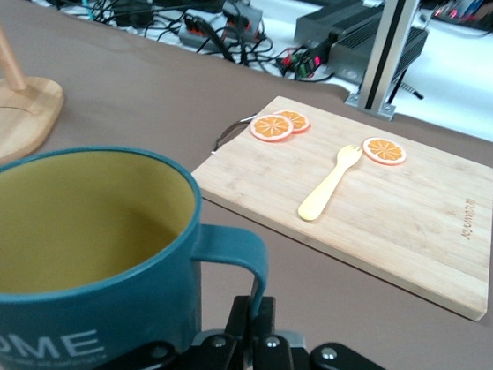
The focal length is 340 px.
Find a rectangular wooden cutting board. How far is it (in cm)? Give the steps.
Pixel: (410, 222)
Edges: (240, 135), (489, 247)
Span in the image = sqrt((489 - 240)^2 + (247 - 135)^2) = 273 px
Actual span ≈ 32.0 cm
Depth = focal length * actual span / span in the image = 340 * 32.0 / 273 = 39.9 cm
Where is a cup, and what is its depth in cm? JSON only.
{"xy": [100, 241], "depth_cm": 15.5}
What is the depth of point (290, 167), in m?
0.42
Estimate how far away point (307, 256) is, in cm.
34.8
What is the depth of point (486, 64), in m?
0.79
